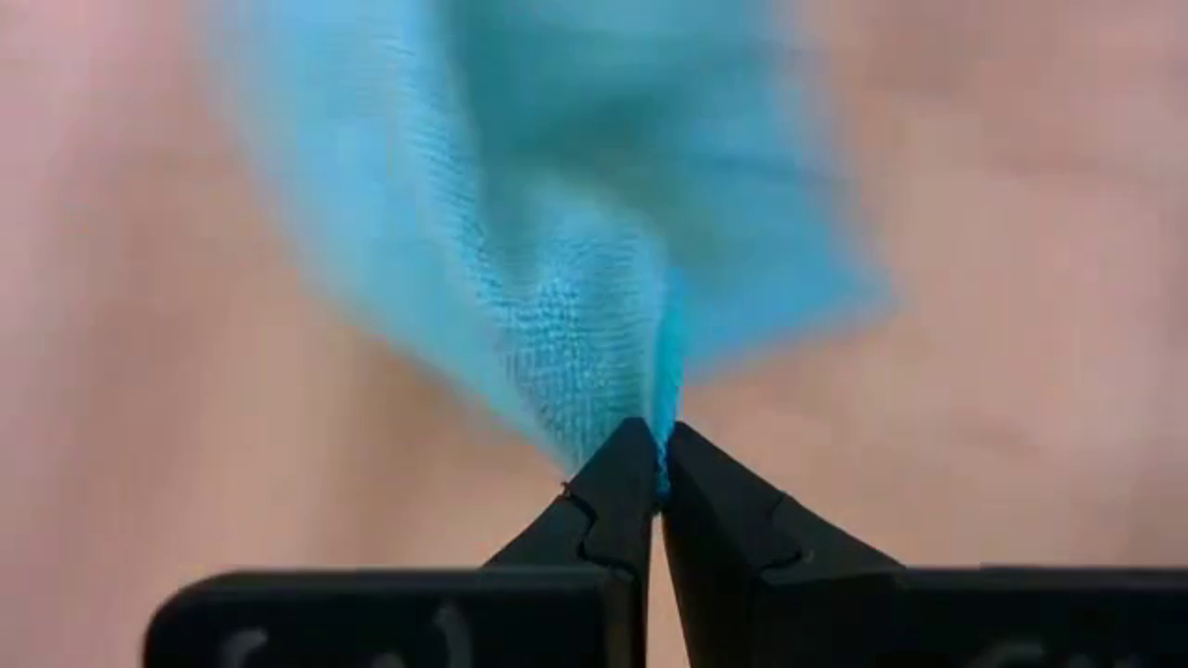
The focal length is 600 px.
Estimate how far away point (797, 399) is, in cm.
26.7
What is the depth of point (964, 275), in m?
0.28
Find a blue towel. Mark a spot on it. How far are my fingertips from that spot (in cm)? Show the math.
Where the fingertips would meet: at (655, 444), depth ≈ 11.0 cm
Blue towel: at (546, 167), depth ≈ 22.8 cm
Ahead = object depth - fingertip depth = 22.8 - 11.0 = 11.8 cm
Right of the fingertips ≈ -3.0 cm
Down from the fingertips ≈ -8.4 cm
Total distance = √(ahead² + right² + down²) = √(11.8² + (-3.0)² + (-8.4)²) = 14.8 cm
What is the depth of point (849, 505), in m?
0.28
